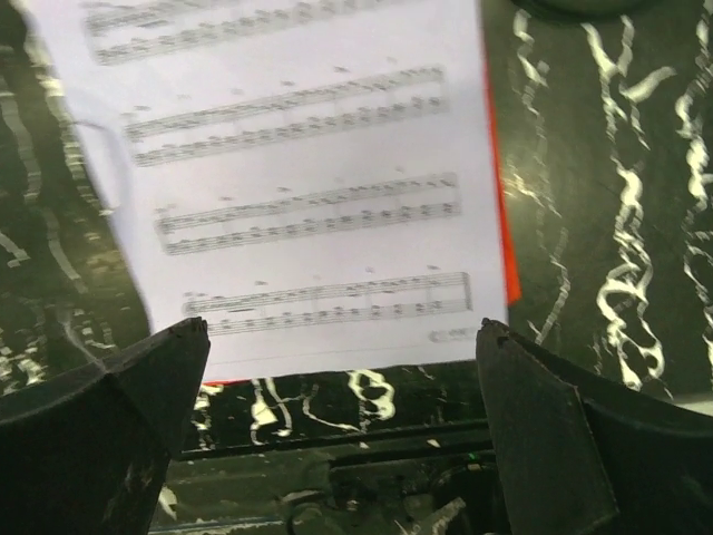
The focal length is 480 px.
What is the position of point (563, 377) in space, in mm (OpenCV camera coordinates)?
(41, 22, 94)

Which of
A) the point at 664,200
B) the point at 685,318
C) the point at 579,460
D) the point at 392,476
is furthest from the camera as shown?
the point at 392,476

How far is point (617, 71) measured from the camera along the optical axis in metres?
0.231

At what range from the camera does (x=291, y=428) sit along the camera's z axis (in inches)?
12.83

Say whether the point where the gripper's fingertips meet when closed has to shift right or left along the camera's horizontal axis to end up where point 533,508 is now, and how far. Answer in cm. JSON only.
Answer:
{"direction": "right", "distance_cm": 4.3}

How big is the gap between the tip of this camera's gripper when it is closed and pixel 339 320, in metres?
0.138

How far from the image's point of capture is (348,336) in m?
0.289

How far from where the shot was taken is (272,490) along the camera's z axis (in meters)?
0.349

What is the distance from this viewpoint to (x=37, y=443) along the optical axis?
2.82 inches

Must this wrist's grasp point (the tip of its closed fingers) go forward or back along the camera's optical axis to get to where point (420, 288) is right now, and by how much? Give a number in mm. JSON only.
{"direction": "forward", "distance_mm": 129}

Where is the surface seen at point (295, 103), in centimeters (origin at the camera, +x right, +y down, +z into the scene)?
(-3.1, -8.3, 24.6)

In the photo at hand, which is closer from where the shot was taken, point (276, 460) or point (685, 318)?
point (685, 318)

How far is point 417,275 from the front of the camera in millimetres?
276

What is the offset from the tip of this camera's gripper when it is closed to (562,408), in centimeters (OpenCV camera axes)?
(4.3, 0.6, -6.4)

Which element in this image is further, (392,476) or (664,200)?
(392,476)

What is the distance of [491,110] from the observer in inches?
9.50

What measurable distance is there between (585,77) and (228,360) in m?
0.253

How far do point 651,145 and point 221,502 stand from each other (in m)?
0.364

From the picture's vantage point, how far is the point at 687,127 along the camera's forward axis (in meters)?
0.238

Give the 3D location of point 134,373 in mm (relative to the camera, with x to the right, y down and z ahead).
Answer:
(-47, 23, 103)

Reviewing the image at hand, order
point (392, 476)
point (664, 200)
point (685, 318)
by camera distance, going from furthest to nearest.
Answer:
1. point (392, 476)
2. point (685, 318)
3. point (664, 200)

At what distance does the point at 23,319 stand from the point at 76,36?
0.178 metres

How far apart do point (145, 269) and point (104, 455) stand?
0.708 feet

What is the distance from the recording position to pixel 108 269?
0.290 meters

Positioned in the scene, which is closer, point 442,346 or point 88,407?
point 88,407

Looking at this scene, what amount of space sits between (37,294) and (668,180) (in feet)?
1.216
